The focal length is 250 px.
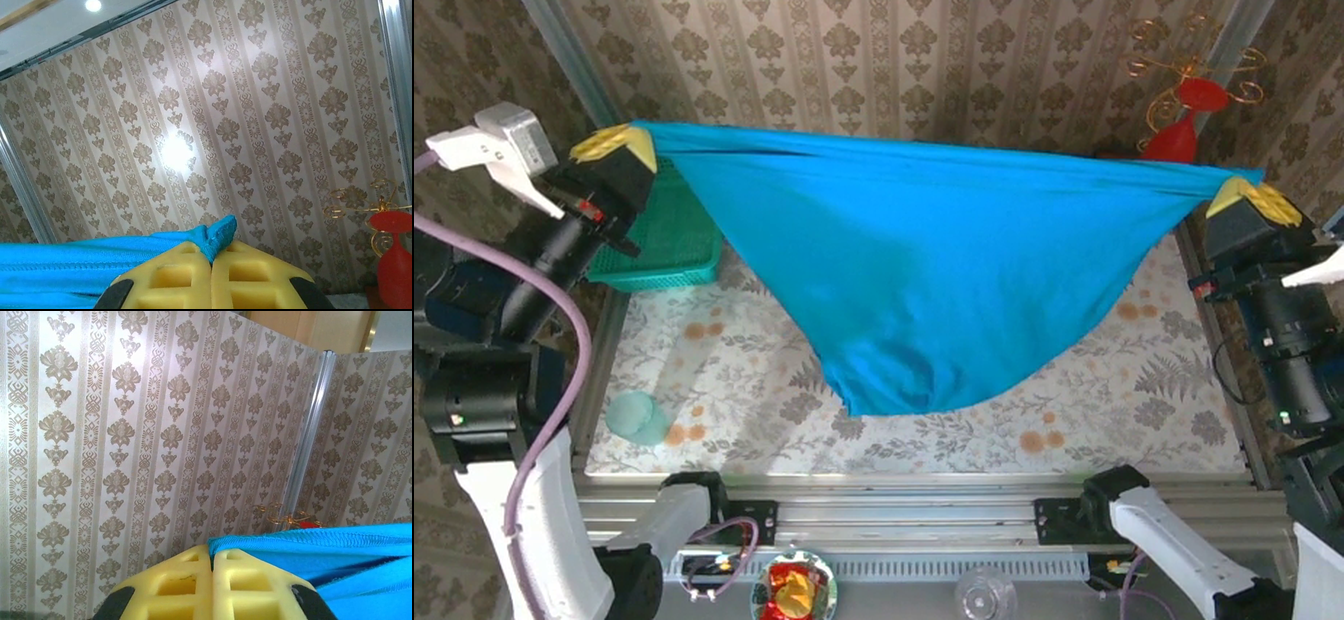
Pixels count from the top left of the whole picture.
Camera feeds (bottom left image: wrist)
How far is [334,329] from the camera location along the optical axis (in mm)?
1882

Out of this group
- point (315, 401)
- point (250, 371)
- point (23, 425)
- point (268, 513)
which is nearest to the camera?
point (23, 425)

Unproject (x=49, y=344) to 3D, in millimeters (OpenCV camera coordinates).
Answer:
(-322, -247, 505)

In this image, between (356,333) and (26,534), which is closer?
(26,534)

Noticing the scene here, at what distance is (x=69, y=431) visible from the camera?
0.57 m

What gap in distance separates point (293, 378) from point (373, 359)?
0.25 m

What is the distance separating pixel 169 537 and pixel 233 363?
574mm

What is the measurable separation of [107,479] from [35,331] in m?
0.35

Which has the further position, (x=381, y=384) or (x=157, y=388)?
(x=381, y=384)

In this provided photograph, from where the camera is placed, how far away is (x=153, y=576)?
2.68 inches

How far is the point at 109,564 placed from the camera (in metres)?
0.72

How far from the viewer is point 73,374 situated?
0.54 metres

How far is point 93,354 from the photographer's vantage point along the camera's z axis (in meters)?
0.55

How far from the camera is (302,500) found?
1025 millimetres

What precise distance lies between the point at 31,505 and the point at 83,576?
0.25m

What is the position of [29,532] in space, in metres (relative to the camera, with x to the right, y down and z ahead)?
(-0.424, 0.157, 0.588)

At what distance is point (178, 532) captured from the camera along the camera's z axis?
2.693 feet

